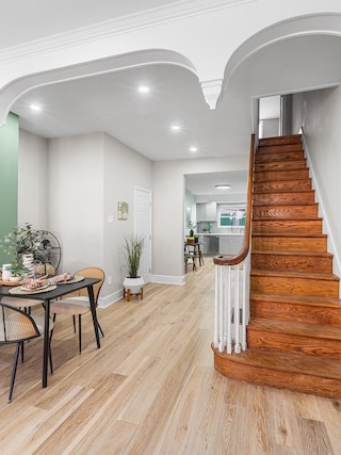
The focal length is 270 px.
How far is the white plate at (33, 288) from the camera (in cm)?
232.6
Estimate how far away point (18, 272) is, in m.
2.758
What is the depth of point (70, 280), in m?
2.742
